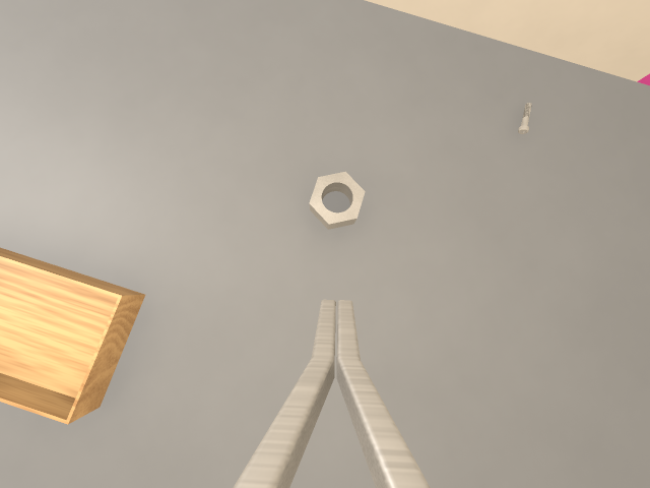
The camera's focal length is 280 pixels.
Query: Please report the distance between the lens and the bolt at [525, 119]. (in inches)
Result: 9.6
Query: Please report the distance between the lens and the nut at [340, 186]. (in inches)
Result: 8.8
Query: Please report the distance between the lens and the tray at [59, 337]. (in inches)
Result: 8.3
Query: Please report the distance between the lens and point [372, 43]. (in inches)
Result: 10.2
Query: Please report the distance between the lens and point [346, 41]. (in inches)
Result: 10.2
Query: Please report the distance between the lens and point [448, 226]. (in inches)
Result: 9.2
